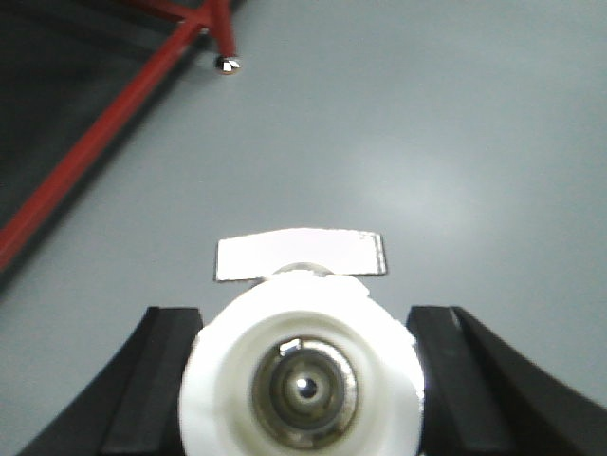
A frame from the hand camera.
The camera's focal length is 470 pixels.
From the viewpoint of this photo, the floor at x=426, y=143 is 141.3cm away.
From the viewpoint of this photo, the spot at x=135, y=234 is 119.7cm away.
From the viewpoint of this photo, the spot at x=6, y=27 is 154.8cm away.
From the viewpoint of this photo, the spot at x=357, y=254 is 12.8cm away.
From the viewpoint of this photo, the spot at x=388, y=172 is 136.4cm away.
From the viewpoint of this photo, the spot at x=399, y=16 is 167.6cm away.
